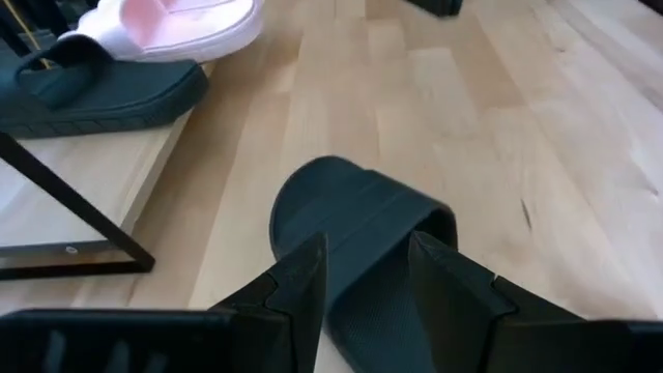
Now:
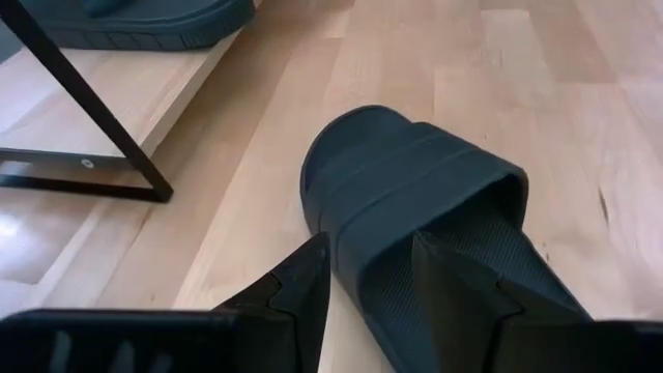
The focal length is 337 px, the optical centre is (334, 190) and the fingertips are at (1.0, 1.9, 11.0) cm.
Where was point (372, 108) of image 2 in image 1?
[325, 158]
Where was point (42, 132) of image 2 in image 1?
[21, 227]
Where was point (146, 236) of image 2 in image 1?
[136, 304]
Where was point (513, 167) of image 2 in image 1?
[438, 203]
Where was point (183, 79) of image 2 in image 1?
[151, 155]
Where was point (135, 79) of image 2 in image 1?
[105, 160]
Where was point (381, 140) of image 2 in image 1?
[336, 189]
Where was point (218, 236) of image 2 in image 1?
[202, 296]
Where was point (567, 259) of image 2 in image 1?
[502, 267]
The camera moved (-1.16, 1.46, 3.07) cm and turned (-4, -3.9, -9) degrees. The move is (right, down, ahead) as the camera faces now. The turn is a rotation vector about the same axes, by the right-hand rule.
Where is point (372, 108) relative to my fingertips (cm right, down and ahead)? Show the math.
In image 1: (325, 158)
Lens distortion: small
Corrected for the turn = (325, 158) rotated by (4, 3.9, 9) degrees = (355, 135)
Disparity in y = 135 - 108 = 27 px
Pixels from centre = 135 - 190 = -55 px
Depth = (focal length · move down - pixels from centre · move ahead) / disparity = (337 · 1.46 - (-55) · 3.07) / 27 = (492.02 - (-168.85)) / 27 = 660.87 / 27 = 24.5 cm
Right of the camera = (x - centre x) · depth / focal length = (372 - 334) · 24.5 / 337 = 2.8 cm
Down from the camera = (y - centre y) · depth / focal length = (108 - 190) · 24.5 / 337 = -6.0 cm
From the fingertips = (right, down, depth) - fingertips = (2.8, -6.0, 24.5) - (1.0, 1.9, 11.0) = (1.8, -7.9, 13.5) cm
Would closing now pinch that exact spot? no
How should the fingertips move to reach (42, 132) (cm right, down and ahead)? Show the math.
In image 1: (21, 227)
Lens distortion: small
Corrected for the turn = (21, 227) rotated by (4, 3.9, 9) degrees = (61, 157)
Disparity in y = 157 - 132 = 25 px
Pixels from centre = 157 - 190 = -33 px
Depth = (focal length · move down - pixels from centre · move ahead) / disparity = (337 · 1.46 - (-33) · 3.07) / 25 = (492.02 - (-101.31)) / 25 = 593.33 / 25 = 23.7 cm
Right of the camera ≈ -20.8 cm
Down from the camera ≈ -4.2 cm
From the fingertips = (right, down, depth) - fingertips = (-20.8, -4.2, 23.7) - (1.0, 1.9, 11.0) = (-21.8, -6.1, 12.7) cm
Would closing now pinch that exact spot? no
